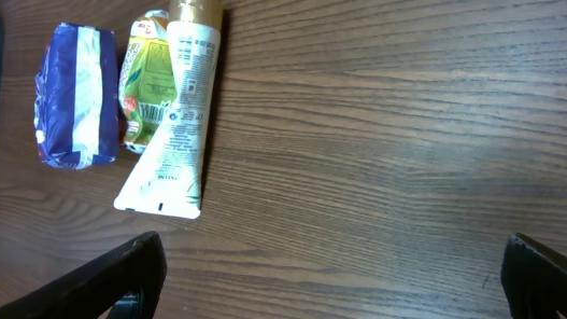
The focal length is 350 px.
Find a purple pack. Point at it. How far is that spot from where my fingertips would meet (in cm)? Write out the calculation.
Where the fingertips would meet: at (330, 251), depth ≈ 9.5 cm
Purple pack: at (74, 107), depth ≈ 31.7 cm
Forward = object depth - fingertip depth = 31.7 - 9.5 = 22.2 cm
Right of the fingertips ≈ -23.5 cm
Down from the fingertips ≈ -5.0 cm
Distance = √(forward² + right² + down²) = √(22.2² + (-23.5)² + (-5.0)²) = 32.7 cm
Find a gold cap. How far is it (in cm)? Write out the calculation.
Pixel: (197, 10)
Opposite edges: (169, 6), (222, 15)
Span in pixels = √((222 - 169)² + (15 - 6)²) = 54 px
Actual span ≈ 4.7 cm
Distance = focal length × actual span / span in pixels = 350 × 4.7 / 54 = 30.5 cm
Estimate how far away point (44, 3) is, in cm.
49.1
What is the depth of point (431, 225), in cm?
25.8
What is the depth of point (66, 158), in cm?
31.6
